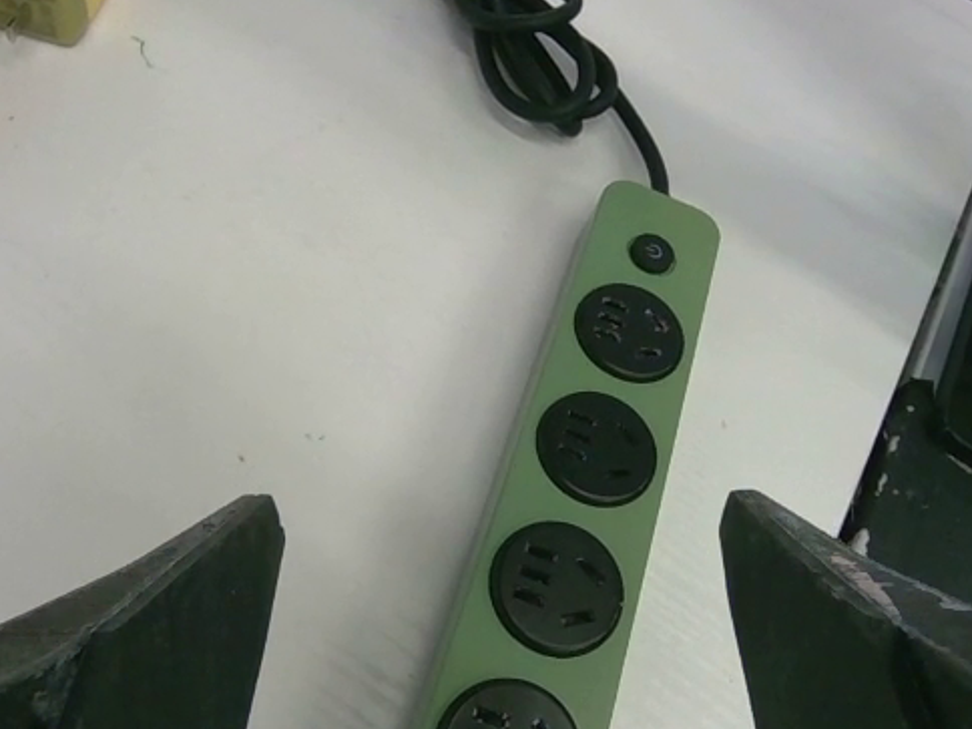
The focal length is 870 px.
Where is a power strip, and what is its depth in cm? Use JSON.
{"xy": [513, 721], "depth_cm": 20.9}
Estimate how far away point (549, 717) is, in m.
0.211
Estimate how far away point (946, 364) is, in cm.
34.1
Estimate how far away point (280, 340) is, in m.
0.278
